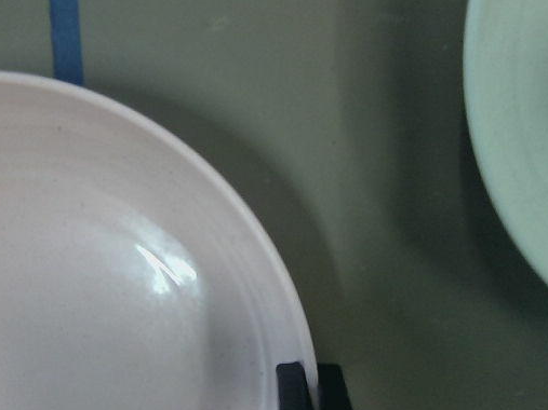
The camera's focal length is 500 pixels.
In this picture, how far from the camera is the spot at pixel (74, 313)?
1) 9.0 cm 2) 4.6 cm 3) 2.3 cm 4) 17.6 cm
4) 17.6 cm
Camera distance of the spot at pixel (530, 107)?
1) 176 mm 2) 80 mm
1) 176 mm
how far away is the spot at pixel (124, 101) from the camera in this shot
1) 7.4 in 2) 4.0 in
1) 7.4 in
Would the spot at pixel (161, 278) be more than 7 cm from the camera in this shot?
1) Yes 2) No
1) Yes
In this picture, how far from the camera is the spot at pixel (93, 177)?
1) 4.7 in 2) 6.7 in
2) 6.7 in
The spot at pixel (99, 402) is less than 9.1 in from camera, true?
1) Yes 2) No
1) Yes
